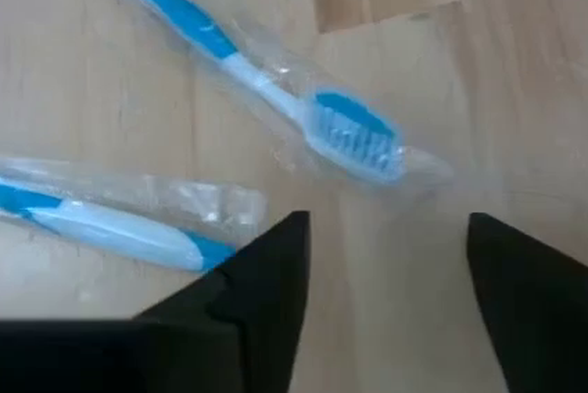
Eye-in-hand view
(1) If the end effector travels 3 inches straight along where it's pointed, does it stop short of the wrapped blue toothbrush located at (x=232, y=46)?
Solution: no
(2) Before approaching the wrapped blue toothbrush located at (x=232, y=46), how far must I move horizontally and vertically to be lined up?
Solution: 1.9 inches left; 1.5 inches up
